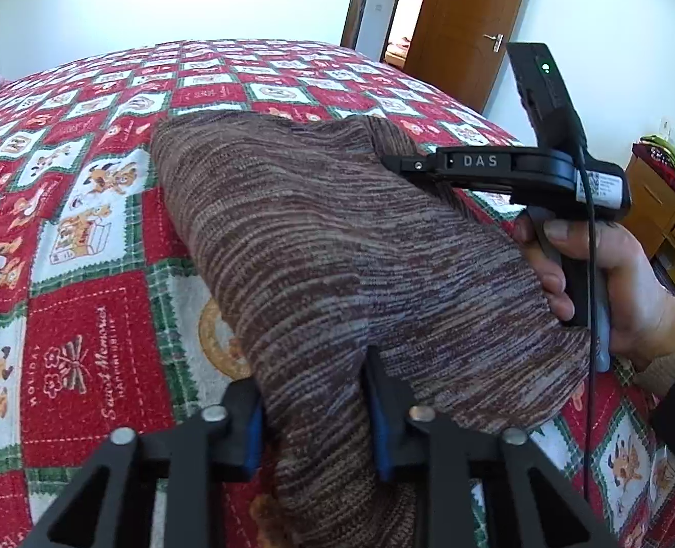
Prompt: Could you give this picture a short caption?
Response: Grippers handling a garment on a bed

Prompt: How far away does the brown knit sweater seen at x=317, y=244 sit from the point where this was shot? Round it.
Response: Roughly 11 cm.

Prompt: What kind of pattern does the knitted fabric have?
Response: It has thin, streaky stripes in mixed brown and grey tones.

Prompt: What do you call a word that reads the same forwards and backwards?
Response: It is called a palindrome.

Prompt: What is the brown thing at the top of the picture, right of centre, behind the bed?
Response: It is a wooden door with a metal handle.

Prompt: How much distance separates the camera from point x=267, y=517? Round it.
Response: Roughly 9 cm.

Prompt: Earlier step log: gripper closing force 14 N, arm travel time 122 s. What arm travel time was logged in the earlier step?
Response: The logged arm travel time was 122 s.

